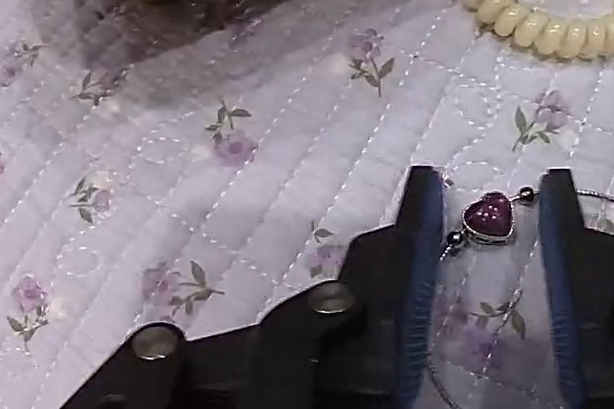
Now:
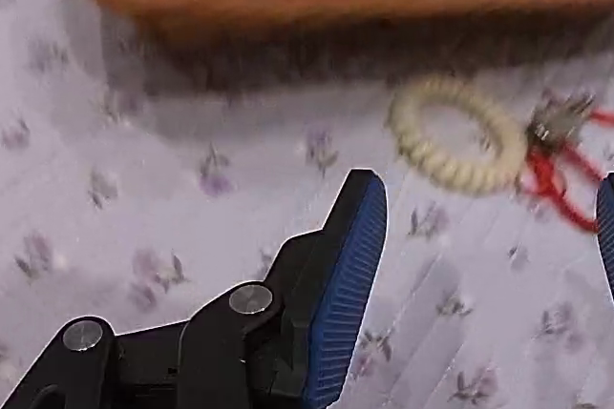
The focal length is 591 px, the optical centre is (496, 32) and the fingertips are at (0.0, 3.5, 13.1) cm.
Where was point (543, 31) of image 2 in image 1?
out of view
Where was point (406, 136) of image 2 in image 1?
[484, 4]
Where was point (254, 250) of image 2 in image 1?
[302, 229]
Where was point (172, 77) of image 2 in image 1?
[162, 30]
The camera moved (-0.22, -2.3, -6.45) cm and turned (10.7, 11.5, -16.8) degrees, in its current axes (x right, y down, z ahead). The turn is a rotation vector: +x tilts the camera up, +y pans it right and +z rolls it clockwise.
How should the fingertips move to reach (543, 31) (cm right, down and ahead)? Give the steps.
Match in image 1: out of view, so can't triangulate
Depth: about 29.9 cm
Right of the camera = (x - centre x) * depth / focal length = (543 - 496) * 29.9 / 591 = 2.4 cm
Down from the camera = (y - centre y) * depth / focal length = (31 - 32) * 29.9 / 591 = -0.1 cm
From the fingertips = (right, down, depth) - fingertips = (2.4, -0.1, 29.9) - (0.0, 3.5, 13.1) = (2.4, -3.6, 16.8) cm
Would closing now pinch that exact spot? no
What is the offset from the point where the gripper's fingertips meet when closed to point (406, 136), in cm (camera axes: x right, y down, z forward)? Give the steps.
Match in image 1: (484, 4)
Lens distortion: small
Without the rotation = (484, 4) rotated by (-10.7, -11.5, 16.8) degrees = (357, 94)
Disparity in x = 357 - 406 = -49 px
Pixels from centre = 357 - 496 = -139 px
Depth = (focal length * move right - pixels from centre * move ahead) / disparity = (591 * (-0.22) - (-139) * (-6.45)) / (-49) = (-130.02 - 896.55) / (-49) = -1026.57 / (-49) = 21.0 cm
Right of the camera = (x - centre x) * depth / focal length = (406 - 496) * 21.0 / 591 = -3.2 cm
Down from the camera = (y - centre y) * depth / focal length = (136 - 32) * 21.0 / 591 = 3.7 cm
From the fingertips = (right, down, depth) - fingertips = (-3.2, 3.7, 21.0) - (0.0, 3.5, 13.1) = (-3.2, 0.2, 7.9) cm
Would closing now pinch that exact spot? no
